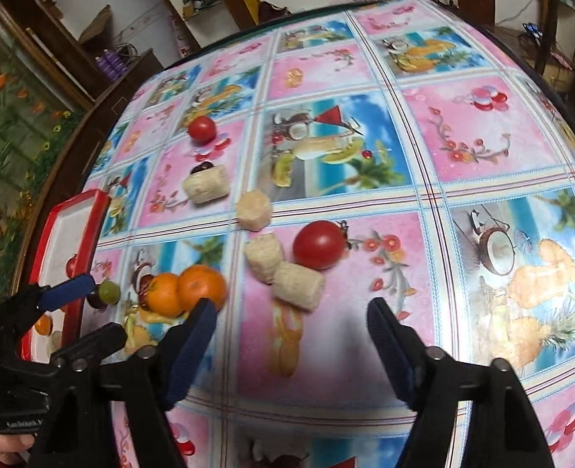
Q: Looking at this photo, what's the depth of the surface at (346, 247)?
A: 6.5 inches.
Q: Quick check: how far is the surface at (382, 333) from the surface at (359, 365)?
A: 2.2 inches.
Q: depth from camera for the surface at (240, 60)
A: 14.5 inches.
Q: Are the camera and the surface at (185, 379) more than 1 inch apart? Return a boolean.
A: True
